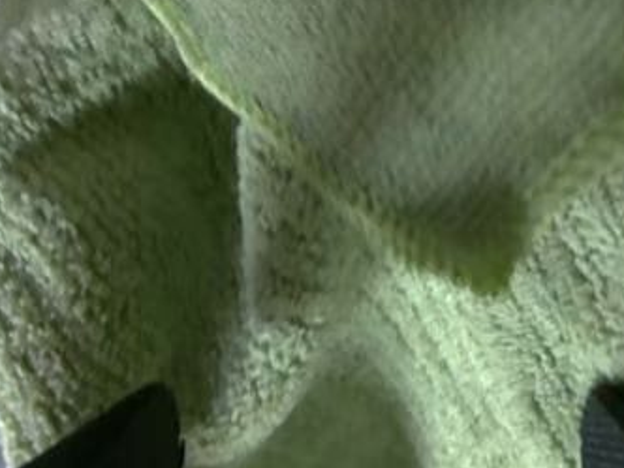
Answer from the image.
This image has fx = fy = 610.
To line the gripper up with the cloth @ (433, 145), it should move 9 mm to the right and 42 mm up.
